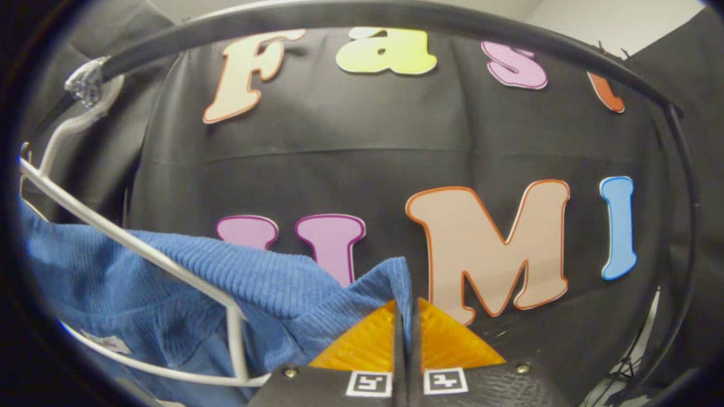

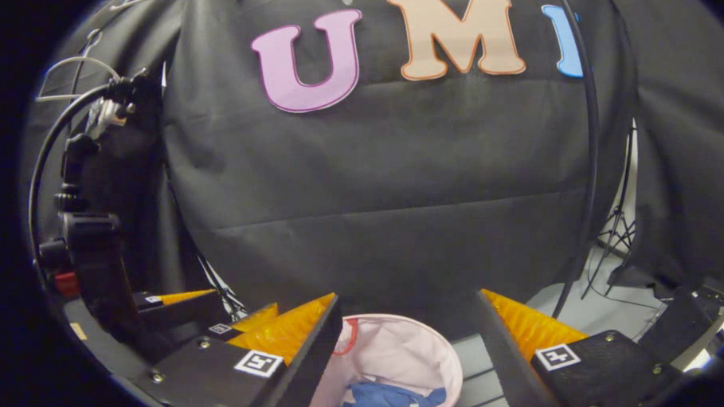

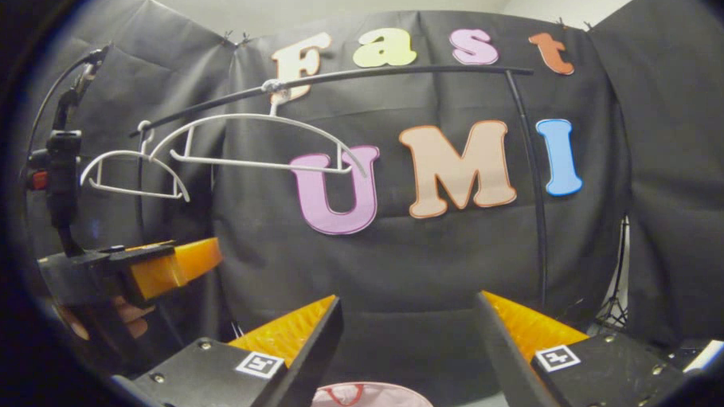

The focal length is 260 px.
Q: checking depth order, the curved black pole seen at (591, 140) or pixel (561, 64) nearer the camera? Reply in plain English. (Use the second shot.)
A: Of the curved black pole seen at (591, 140) and pixel (561, 64), nearest the camera position is the curved black pole seen at (591, 140).
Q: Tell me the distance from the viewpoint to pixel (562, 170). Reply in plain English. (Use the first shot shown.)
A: The depth of pixel (562, 170) is 405 mm.
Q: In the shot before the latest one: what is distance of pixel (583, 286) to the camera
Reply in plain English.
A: The range from the camera to pixel (583, 286) is 1047 mm.
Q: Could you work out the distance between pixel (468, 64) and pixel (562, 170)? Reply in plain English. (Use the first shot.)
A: distance from pixel (468, 64) to pixel (562, 170) is roughly 364 mm
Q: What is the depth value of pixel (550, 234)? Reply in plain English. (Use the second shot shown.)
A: Relative to the camera, pixel (550, 234) sits at a depth of 677 mm.
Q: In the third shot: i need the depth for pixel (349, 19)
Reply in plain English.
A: Pixel (349, 19) has a depth from the camera of 853 mm.
